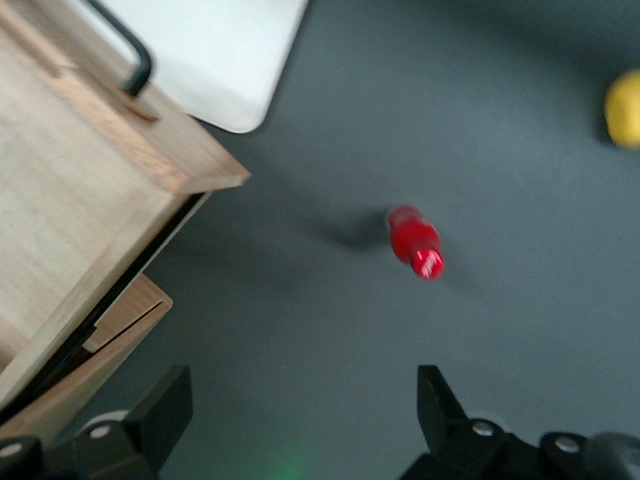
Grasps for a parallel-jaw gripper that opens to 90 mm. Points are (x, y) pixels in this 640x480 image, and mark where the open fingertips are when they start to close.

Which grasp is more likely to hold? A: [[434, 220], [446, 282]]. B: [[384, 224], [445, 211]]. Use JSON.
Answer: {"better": "A", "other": "misses"}

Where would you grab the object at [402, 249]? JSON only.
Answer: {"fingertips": [[391, 257], [452, 243]]}

